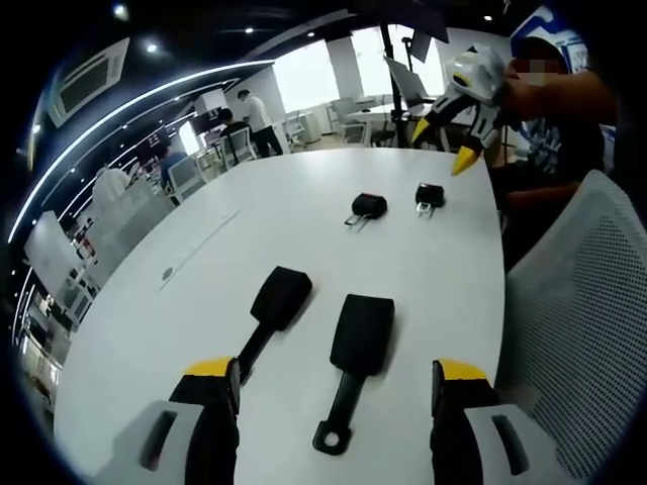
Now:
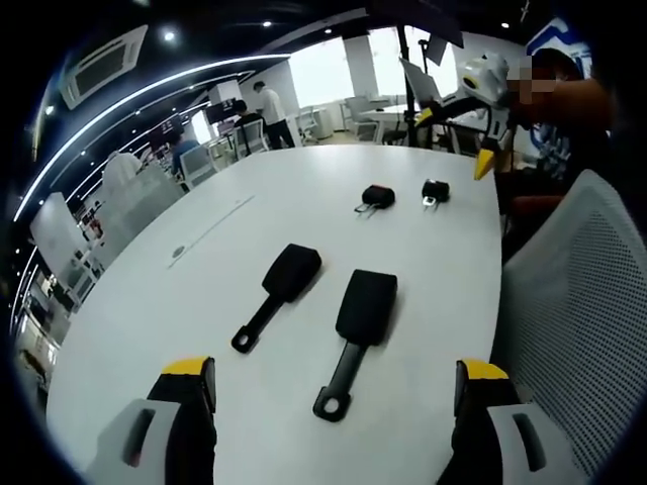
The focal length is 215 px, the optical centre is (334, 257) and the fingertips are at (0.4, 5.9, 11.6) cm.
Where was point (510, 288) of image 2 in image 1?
[513, 297]
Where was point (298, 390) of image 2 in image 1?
[294, 425]
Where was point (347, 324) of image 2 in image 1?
[342, 355]
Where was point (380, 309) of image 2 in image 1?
[377, 337]
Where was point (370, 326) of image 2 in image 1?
[367, 356]
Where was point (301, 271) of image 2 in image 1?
[291, 296]
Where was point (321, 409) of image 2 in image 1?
[321, 443]
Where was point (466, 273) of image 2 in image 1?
[468, 286]
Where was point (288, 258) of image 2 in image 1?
[276, 282]
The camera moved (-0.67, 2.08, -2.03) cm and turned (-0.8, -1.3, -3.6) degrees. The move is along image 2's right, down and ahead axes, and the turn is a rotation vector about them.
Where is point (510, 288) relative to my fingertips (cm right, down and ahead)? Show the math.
In image 1: (513, 297)
Lens distortion: too large to triangulate
Estimated depth ≈ 20.4 cm
Right of the camera ≈ 22.3 cm
Down from the camera ≈ 4.0 cm
From the fingertips = (right, down, depth) - fingertips = (22.3, 4.0, 20.4) - (0.4, 5.9, 11.6) = (21.9, -1.9, 8.8) cm
If I closed now, would that point be between the fingertips? no
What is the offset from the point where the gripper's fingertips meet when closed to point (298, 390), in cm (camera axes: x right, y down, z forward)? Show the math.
In image 1: (294, 425)
Lens distortion: too large to triangulate
Estimated depth ≈ 17.3 cm
Right of the camera ≈ -3.4 cm
Down from the camera ≈ 12.6 cm
From the fingertips = (right, down, depth) - fingertips = (-3.4, 12.6, 17.3) - (0.4, 5.9, 11.6) = (-3.8, 6.7, 5.7) cm
If I closed now, would that point be between the fingertips? no
